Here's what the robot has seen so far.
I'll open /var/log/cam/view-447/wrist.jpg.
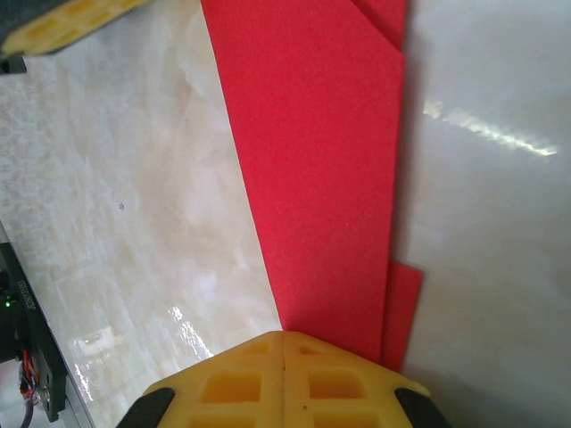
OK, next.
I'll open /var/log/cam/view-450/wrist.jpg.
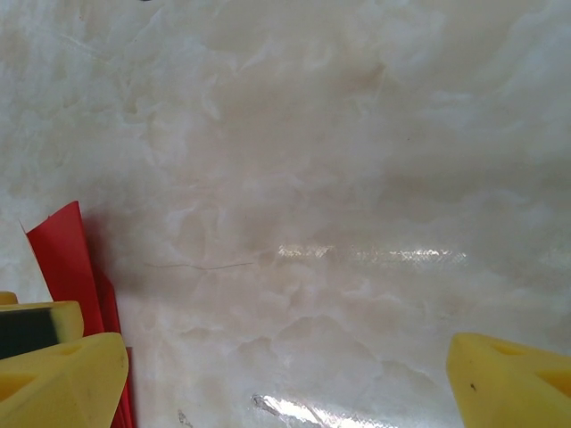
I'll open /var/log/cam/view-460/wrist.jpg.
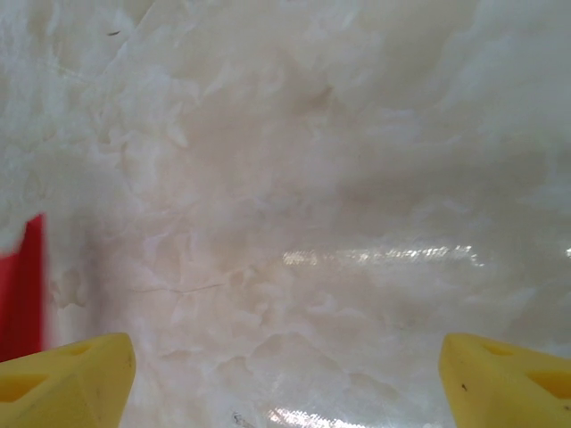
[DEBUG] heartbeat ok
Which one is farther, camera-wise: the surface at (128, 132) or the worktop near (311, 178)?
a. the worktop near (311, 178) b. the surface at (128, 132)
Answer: b.
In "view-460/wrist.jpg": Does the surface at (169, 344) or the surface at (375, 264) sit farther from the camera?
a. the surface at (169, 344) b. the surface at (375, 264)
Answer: a.
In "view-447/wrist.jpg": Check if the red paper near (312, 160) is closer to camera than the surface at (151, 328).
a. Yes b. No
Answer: a.
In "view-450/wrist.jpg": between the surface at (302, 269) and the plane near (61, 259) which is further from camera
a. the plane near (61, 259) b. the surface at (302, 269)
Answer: a.
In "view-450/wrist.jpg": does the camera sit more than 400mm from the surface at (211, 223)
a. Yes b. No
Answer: b.
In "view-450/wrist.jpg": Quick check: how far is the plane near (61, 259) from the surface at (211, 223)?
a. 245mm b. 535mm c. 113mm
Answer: c.
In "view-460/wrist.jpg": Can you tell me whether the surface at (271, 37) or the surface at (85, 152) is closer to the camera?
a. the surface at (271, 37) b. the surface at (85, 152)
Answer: a.
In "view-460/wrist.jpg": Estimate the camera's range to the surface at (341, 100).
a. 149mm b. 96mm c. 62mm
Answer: a.
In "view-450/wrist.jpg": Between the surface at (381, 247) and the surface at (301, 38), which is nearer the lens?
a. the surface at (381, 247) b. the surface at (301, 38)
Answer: a.
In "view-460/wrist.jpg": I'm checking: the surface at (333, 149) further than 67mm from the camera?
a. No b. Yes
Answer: b.
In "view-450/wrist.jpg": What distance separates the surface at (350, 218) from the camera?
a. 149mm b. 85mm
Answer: a.
